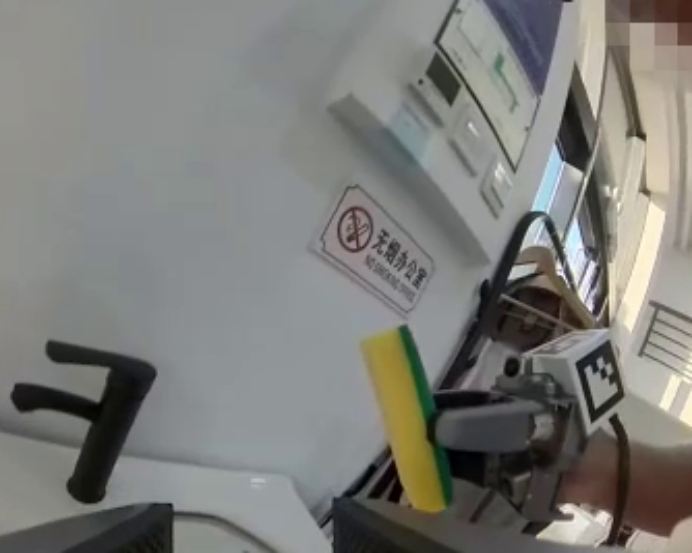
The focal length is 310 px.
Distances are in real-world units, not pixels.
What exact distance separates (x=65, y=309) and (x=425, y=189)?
1.743 feet

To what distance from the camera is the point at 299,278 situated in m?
0.44

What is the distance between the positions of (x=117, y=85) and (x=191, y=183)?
0.13 meters

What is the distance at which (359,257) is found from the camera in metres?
0.49

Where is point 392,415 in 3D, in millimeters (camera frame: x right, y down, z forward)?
(37, 97, 215)

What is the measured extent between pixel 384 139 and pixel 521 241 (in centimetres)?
42.2

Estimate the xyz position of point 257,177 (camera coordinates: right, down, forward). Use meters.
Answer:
(-0.101, -0.124, 0.372)

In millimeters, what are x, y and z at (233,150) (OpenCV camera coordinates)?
(-123, -152, 347)

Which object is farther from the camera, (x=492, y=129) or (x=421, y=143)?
(x=492, y=129)

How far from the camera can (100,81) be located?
24.1 centimetres

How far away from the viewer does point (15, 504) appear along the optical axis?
13.5 centimetres

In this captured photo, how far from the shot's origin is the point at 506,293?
80.4 centimetres

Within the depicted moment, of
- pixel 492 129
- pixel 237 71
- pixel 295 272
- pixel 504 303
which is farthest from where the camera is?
pixel 504 303

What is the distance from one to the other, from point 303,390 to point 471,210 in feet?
1.37

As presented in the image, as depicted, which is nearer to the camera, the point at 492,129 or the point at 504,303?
the point at 492,129

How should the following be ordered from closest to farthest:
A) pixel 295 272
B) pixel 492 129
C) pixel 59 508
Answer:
pixel 59 508 → pixel 295 272 → pixel 492 129

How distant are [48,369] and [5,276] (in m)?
0.12

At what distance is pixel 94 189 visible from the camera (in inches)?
10.14

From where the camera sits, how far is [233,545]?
28.0 centimetres

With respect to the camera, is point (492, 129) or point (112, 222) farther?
point (492, 129)

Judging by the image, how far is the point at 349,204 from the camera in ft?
1.52

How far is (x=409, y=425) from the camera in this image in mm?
209

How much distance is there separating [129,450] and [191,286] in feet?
0.82
